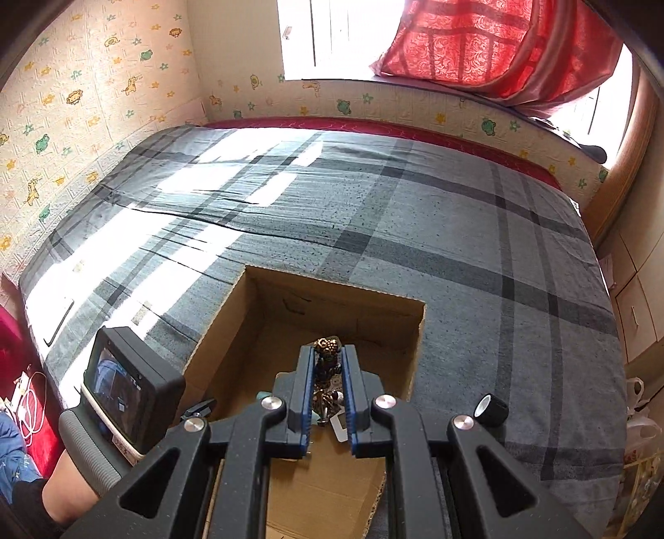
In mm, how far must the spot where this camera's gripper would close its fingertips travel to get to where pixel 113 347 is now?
156

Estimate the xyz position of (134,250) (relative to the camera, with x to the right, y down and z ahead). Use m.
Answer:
(-0.486, -0.094, 0.506)

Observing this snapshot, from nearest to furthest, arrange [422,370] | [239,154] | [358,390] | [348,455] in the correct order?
1. [358,390]
2. [348,455]
3. [422,370]
4. [239,154]

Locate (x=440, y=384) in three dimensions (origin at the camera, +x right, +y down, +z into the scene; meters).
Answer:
(0.148, 0.128, 0.298)

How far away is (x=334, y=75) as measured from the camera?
0.924 metres

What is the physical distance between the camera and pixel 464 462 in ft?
0.154

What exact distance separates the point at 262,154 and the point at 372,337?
2.316 ft

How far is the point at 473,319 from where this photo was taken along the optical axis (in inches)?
13.84

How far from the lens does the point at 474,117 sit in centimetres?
81.0

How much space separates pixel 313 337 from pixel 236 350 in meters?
0.110

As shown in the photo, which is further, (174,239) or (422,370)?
(174,239)

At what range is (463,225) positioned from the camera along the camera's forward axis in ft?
1.591

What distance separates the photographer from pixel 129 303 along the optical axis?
0.406 m

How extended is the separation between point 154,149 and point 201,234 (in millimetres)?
831

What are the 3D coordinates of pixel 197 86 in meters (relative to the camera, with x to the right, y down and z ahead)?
(-0.825, -1.286, 1.085)

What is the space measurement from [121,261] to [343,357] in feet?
2.112

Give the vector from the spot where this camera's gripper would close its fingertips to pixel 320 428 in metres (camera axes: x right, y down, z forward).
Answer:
(-0.010, 0.133, 0.145)

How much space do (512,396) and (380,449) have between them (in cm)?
33.6

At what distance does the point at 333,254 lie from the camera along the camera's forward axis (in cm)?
45.0

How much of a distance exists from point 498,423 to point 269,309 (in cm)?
34.9

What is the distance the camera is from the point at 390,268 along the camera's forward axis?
42.4 centimetres

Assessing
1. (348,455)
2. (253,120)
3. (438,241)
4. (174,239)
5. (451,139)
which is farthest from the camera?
(253,120)

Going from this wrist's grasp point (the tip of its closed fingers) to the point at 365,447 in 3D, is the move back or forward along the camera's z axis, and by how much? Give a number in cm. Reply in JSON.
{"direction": "back", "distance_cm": 6.6}

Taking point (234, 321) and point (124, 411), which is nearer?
point (124, 411)

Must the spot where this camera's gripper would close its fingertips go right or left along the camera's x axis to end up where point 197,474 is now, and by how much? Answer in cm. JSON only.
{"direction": "left", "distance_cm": 3.5}

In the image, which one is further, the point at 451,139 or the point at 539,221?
the point at 451,139

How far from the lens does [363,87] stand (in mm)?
915
